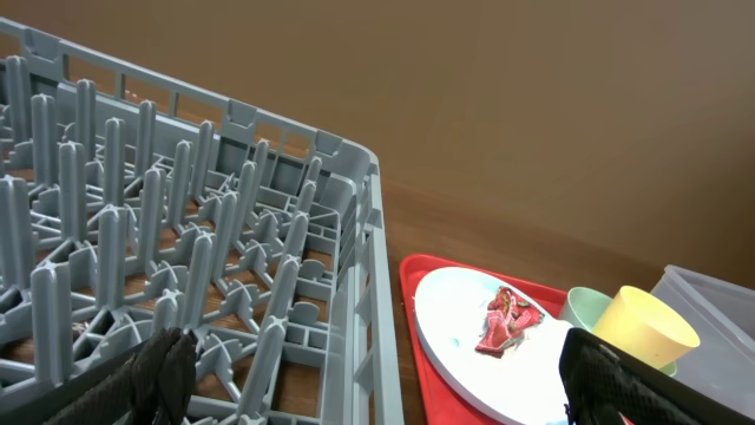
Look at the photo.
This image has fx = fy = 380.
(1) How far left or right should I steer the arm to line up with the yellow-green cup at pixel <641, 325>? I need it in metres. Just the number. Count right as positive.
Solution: +0.248
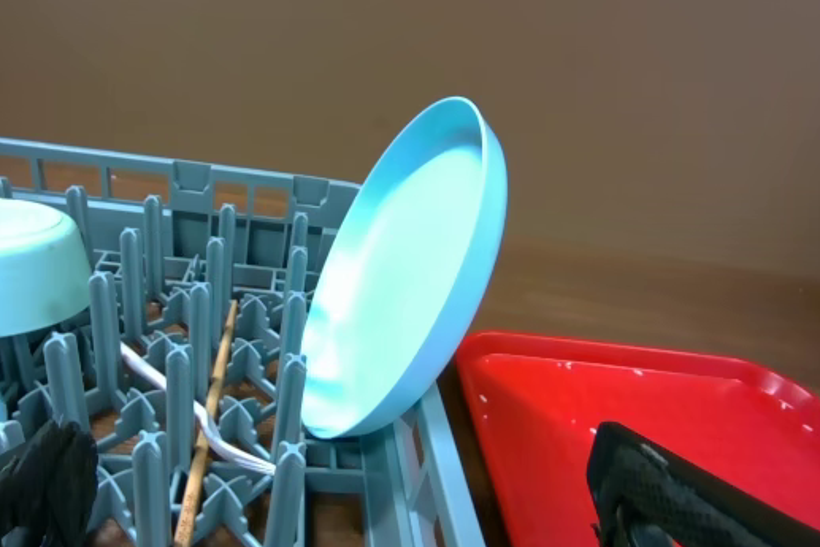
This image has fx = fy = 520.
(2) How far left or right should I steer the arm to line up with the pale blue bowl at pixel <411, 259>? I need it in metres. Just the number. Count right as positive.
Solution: +0.039
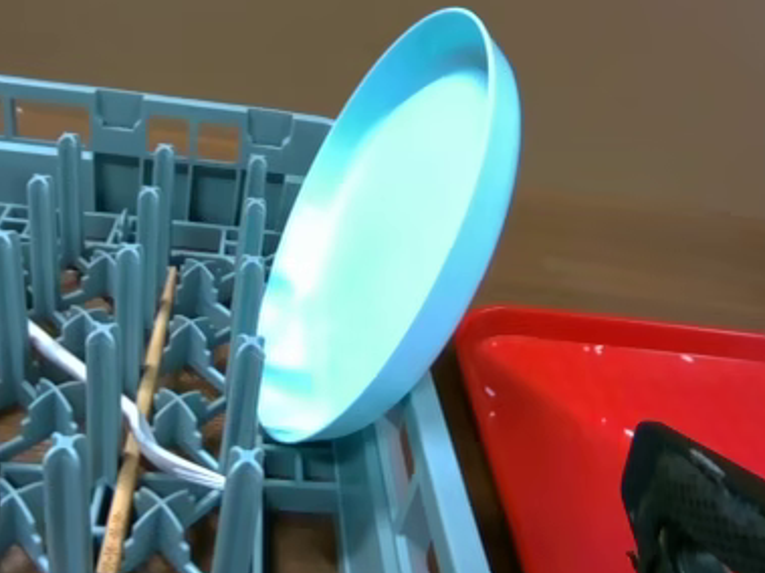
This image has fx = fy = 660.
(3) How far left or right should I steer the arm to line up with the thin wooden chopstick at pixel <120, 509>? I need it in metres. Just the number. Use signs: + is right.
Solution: -0.071
